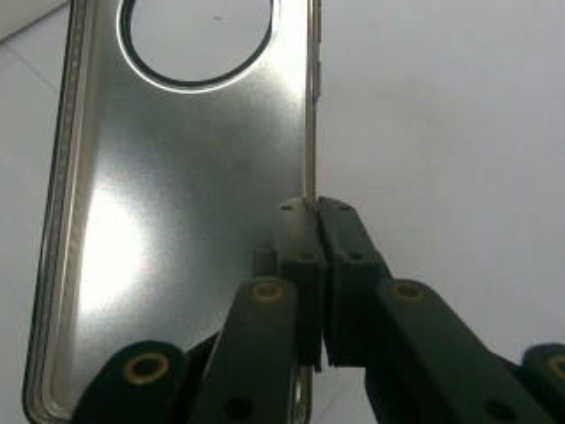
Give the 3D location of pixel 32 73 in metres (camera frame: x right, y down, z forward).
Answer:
(-0.174, -0.097, 0.262)

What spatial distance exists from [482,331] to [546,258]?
0.051 metres

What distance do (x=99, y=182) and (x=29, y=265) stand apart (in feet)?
0.448

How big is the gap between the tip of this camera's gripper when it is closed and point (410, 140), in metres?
0.137

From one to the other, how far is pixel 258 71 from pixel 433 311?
2.94 inches

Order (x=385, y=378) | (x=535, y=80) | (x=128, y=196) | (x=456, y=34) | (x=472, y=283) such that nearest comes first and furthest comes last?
1. (x=385, y=378)
2. (x=128, y=196)
3. (x=472, y=283)
4. (x=535, y=80)
5. (x=456, y=34)

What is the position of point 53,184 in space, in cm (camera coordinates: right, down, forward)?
(-5.9, -0.7, 9.7)

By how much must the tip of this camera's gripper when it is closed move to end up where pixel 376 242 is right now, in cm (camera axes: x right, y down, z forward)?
(4.1, 0.9, 8.3)

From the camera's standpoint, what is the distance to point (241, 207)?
98 millimetres

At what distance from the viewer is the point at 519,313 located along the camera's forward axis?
17.7cm

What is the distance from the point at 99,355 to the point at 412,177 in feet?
0.572

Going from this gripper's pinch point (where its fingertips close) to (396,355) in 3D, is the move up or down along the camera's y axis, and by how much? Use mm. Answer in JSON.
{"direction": "down", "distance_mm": 17}

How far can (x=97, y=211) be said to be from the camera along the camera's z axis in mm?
98

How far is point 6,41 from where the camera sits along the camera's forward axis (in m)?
0.278

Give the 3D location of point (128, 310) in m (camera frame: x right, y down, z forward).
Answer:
(-0.038, 0.024, 0.094)

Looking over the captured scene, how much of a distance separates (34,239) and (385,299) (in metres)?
0.206

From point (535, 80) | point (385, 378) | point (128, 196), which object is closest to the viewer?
point (385, 378)

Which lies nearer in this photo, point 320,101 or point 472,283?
point 472,283

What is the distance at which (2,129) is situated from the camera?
241 millimetres

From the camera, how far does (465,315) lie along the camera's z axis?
0.583 ft

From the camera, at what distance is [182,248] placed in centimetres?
9.6

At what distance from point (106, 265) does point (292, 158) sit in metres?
0.054

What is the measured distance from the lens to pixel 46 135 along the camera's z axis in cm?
23.8

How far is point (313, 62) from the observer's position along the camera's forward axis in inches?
4.08

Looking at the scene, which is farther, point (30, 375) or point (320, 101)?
point (320, 101)

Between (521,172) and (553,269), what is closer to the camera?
(553,269)

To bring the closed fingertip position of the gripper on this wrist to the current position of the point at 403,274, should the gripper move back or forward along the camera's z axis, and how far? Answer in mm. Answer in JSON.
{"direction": "forward", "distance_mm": 75}
